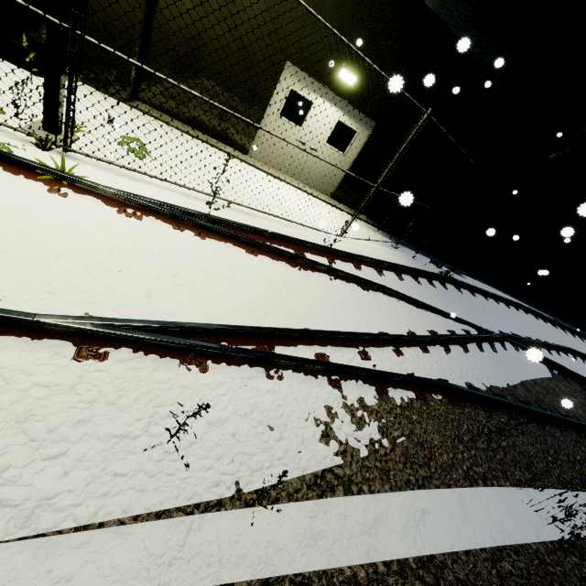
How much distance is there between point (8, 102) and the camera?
14.6 feet

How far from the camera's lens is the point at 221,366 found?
264cm

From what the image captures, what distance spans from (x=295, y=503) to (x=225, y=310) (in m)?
1.87

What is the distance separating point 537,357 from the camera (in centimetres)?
314

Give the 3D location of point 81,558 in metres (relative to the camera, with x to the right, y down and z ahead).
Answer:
(-1.12, 1.41, 1.56)

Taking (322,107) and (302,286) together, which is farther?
(322,107)

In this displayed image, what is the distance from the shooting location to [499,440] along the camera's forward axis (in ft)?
13.8

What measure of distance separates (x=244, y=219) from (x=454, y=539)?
16.3 feet

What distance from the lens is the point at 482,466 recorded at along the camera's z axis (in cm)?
367

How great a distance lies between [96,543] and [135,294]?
6.05 feet

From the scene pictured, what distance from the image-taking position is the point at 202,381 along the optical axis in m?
2.45

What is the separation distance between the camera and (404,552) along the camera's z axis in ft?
8.04

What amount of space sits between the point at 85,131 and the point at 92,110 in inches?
59.2

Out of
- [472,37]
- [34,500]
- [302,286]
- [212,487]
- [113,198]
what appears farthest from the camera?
[472,37]

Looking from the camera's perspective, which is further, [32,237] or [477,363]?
[477,363]

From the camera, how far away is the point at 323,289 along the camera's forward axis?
468cm

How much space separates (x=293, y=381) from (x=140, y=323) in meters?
1.52

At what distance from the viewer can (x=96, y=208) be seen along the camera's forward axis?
3379 mm

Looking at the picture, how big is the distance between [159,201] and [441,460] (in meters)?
4.66

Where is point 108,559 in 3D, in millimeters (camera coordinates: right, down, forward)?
(-1010, 1461, 1604)

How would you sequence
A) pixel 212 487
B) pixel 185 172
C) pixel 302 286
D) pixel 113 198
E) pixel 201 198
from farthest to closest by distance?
pixel 185 172, pixel 201 198, pixel 302 286, pixel 113 198, pixel 212 487

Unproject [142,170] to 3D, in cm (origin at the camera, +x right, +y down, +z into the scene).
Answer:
(-255, -207, 497)

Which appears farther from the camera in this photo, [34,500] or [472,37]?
[472,37]
